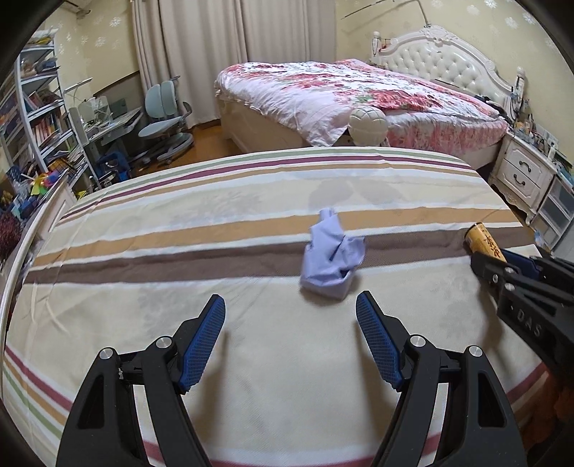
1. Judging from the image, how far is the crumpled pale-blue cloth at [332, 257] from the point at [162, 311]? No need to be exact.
12 centimeters
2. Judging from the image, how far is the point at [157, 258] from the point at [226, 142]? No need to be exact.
203 centimeters
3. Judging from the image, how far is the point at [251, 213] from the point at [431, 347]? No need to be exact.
17 centimeters
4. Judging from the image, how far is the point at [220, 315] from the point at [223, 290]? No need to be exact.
3 centimeters
